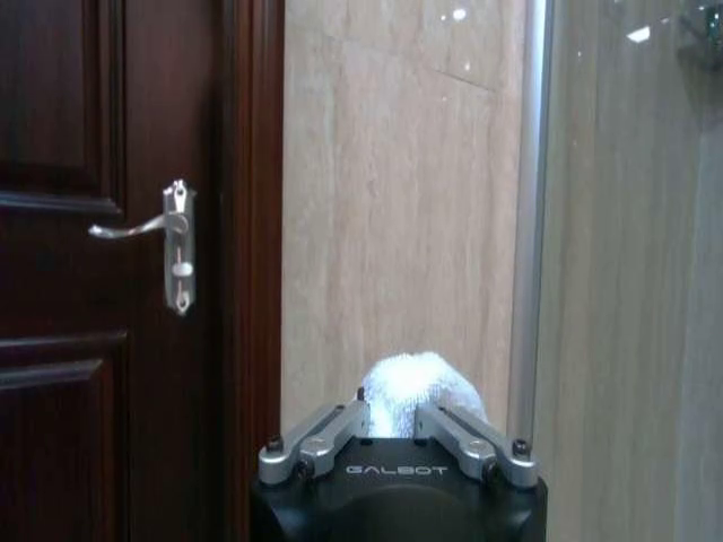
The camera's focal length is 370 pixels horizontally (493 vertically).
Which one is less deep in the scene, the spot at pixel <393, 492> or the spot at pixel <389, 58>? Answer in a sentence. Answer: Measured from the camera, the closer of the spot at pixel <393, 492> and the spot at pixel <389, 58> is the spot at pixel <393, 492>.
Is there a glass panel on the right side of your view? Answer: Yes, there is.
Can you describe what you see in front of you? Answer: A dark reddish-brown wooden door with a silver lever handle is on the left, next to a beige, stone-like wall. On the right is a glass panel with a metal edge. My gripper is at the bottom, with something white and fluffy at its fingers.
The spot at pixel <647, 24> is how far from the camera? Measure in cm. Answer in a sentence. Answer: By my estimate, the spot at pixel <647, 24> is 91.7cm from the camera.
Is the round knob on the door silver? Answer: It's a silver lever handle, not a round knob.
I'd like to know which is nearer the camera: the spot at pixel <254, 225> or the rounded white tuft located at <412, 390>. Answer in a sentence. Answer: Comparing the spot at pixel <254, 225> and the rounded white tuft located at <412, 390>, the smaller distance from the camera belongs to the rounded white tuft located at <412, 390>.
